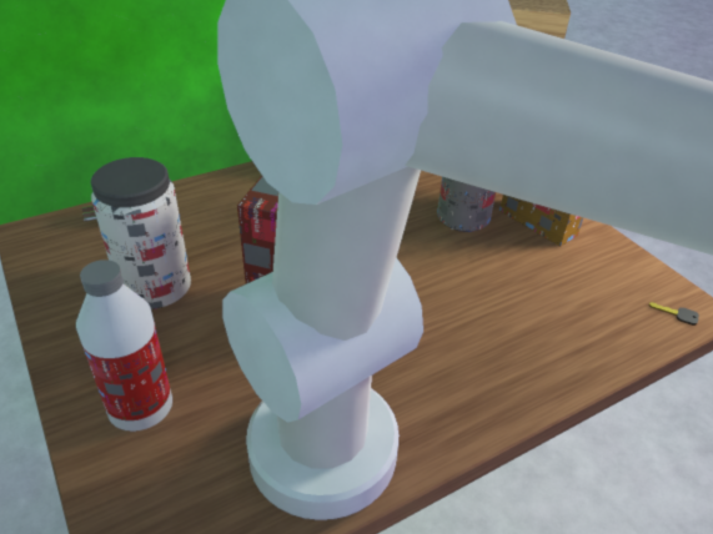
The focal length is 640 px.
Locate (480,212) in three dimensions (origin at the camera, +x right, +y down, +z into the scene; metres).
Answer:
(0.157, -0.069, 0.820)

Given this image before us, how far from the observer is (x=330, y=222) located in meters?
0.344

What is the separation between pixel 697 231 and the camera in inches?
11.65

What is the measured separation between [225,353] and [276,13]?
1.515 ft

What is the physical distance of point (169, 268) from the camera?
687 millimetres

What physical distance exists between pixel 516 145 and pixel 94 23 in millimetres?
852

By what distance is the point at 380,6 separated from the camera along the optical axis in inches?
10.52

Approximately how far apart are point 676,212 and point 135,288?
1.815 feet

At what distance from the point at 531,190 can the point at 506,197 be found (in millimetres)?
574

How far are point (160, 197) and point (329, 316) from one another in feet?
1.030

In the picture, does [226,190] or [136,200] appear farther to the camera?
[226,190]

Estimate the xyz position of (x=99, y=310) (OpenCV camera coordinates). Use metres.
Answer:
(-0.205, 0.034, 0.511)

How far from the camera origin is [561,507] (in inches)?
54.82

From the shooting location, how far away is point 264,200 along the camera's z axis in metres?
0.611

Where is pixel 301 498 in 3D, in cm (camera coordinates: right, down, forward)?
(-4.4, 18.5, 51.1)

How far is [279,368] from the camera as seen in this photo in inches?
16.71

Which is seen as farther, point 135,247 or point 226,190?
point 226,190

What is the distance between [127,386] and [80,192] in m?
0.634

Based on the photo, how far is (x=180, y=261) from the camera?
70.0 centimetres

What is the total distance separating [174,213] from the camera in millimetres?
666
